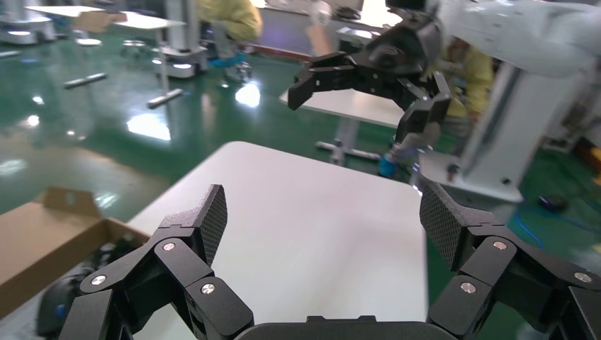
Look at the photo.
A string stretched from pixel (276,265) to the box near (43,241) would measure 15.1 inches.
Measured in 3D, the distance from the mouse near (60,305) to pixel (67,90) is 142.4 inches.
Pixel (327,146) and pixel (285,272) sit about 85.3 inches from each other.
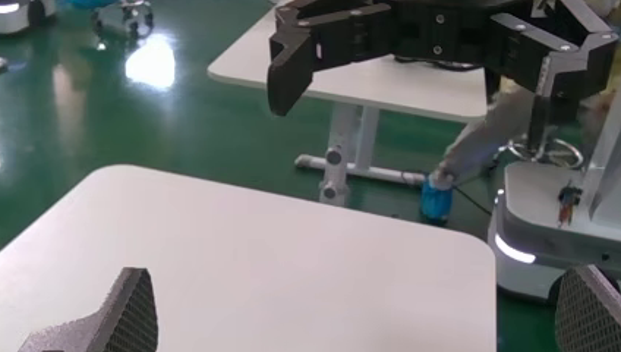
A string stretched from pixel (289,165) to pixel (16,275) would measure 79.5 inches.
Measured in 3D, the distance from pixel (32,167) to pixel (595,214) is 80.3 inches.
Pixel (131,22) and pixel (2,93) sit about 42.8 inches from each other.
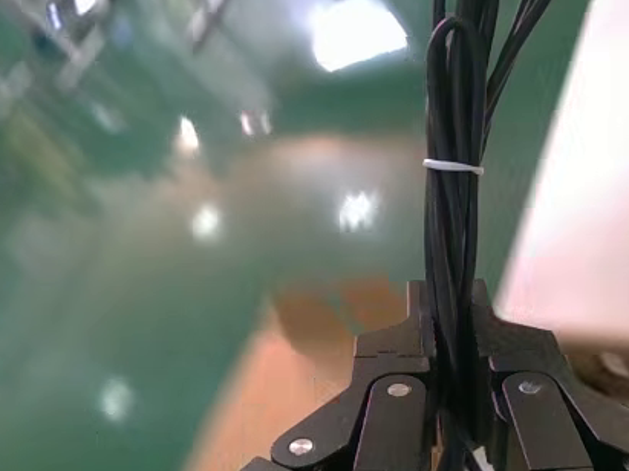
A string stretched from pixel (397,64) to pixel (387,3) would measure 17.4 inches.
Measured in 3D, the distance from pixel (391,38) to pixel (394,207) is 33.8 inches.
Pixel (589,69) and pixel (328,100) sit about 77.5 inches from each other.
